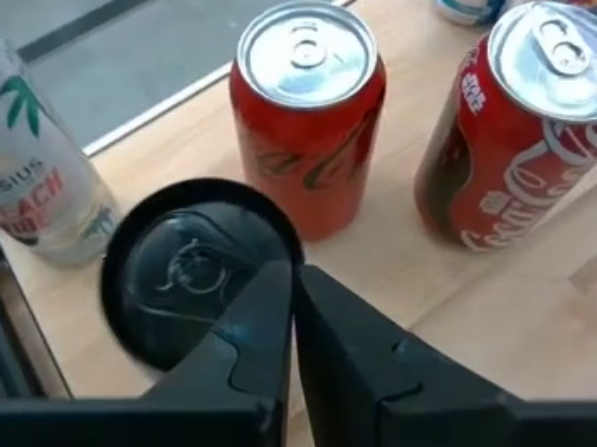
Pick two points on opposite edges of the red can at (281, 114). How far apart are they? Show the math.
Real size ≈ 5.9 cm
Endpoints: (232, 104), (374, 134)
Size in the image = √((374 - 232)² + (134 - 104)²) = 145 px
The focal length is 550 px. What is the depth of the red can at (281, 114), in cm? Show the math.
Depth = focal length × real size / size in the image = 550 × 5.9 / 145 = 22.4 cm
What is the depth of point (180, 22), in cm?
161.0
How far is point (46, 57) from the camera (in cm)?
160.4
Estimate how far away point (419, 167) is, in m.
0.321
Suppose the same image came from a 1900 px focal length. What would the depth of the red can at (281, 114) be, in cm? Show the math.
Depth = focal length × real size / size in the image = 1900 × 5.9 / 145 = 77.3 cm
